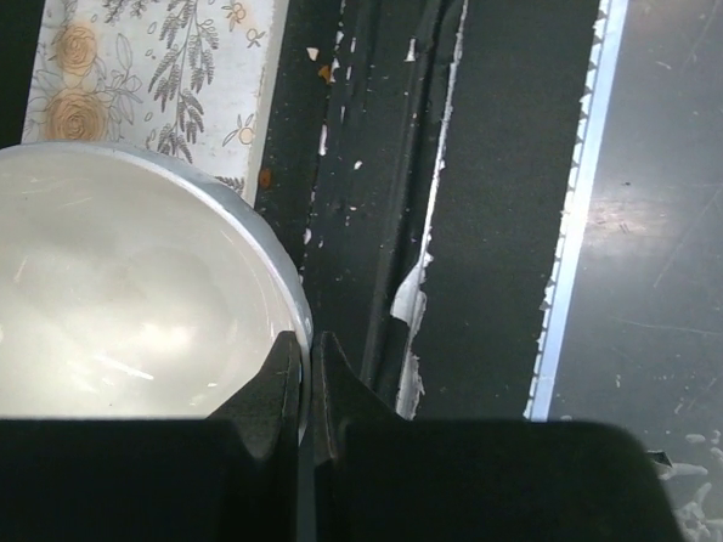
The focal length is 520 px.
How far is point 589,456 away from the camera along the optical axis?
0.111ft

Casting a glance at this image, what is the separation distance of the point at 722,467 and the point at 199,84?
307 mm

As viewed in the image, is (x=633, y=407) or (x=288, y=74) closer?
(x=633, y=407)

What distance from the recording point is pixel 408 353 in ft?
0.841

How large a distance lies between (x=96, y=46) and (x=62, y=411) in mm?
207

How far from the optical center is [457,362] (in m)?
0.253

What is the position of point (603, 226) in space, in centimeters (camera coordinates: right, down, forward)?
(10.8, -2.0, 24.3)

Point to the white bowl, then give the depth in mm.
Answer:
[94,303], 178 mm

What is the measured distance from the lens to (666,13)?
0.237 m

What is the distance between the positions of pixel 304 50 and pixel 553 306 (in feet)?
0.571

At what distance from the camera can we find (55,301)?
0.172m

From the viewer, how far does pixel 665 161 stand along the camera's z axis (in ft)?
0.783

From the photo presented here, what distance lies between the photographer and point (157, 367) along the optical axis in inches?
7.27

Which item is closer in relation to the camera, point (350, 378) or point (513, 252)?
point (350, 378)

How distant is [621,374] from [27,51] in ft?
1.082

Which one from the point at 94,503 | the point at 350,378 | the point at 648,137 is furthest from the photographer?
the point at 648,137

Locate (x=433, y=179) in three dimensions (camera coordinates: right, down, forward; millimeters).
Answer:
(34, -44, 254)

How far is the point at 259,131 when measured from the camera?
0.875 feet
